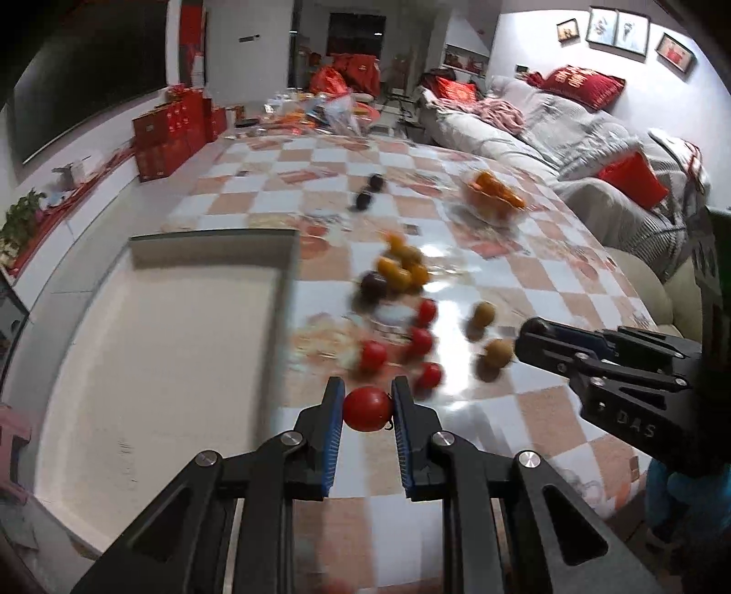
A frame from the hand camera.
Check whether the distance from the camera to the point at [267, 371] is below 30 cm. yep
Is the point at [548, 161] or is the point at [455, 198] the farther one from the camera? The point at [548, 161], I'd say.
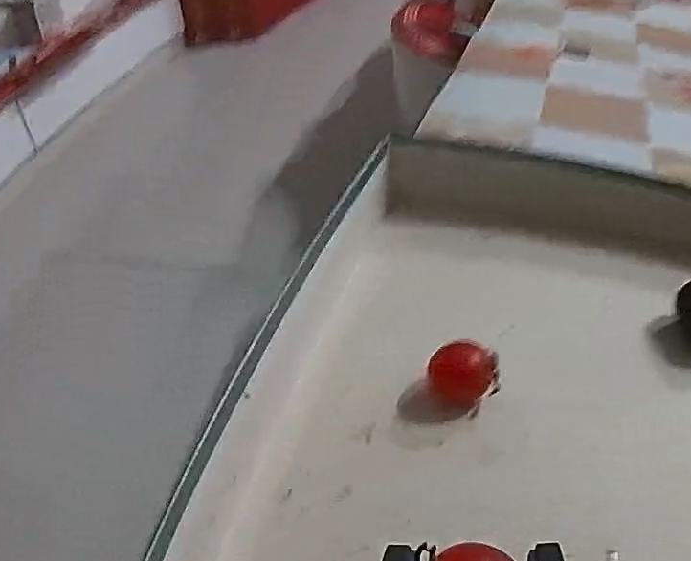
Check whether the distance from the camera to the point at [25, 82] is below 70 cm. nope
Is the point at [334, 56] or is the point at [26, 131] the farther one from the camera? The point at [334, 56], I'd say.
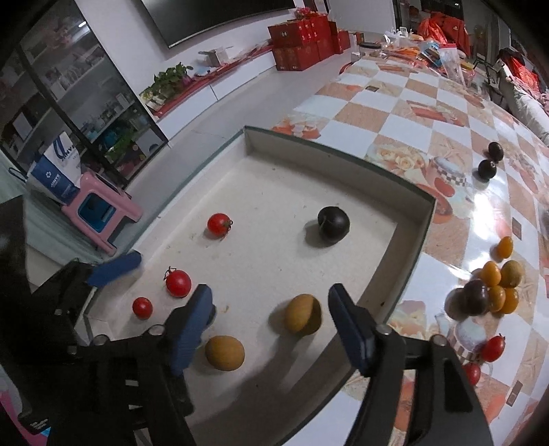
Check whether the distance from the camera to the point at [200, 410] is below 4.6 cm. nope
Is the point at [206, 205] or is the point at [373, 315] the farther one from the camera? The point at [206, 205], I'd say.
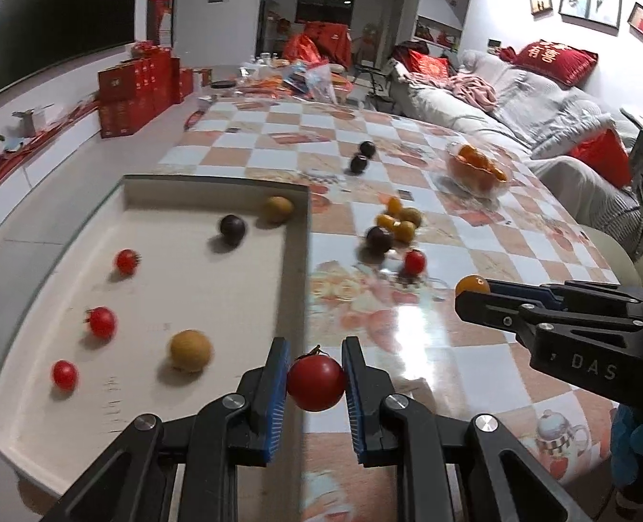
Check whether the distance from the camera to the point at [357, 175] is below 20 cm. nope
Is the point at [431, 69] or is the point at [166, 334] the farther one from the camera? The point at [431, 69], I'd say.
